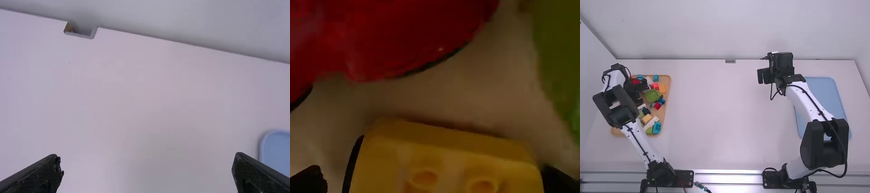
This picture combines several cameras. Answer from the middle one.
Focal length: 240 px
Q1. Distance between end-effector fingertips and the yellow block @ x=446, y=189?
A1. 2.5 centimeters

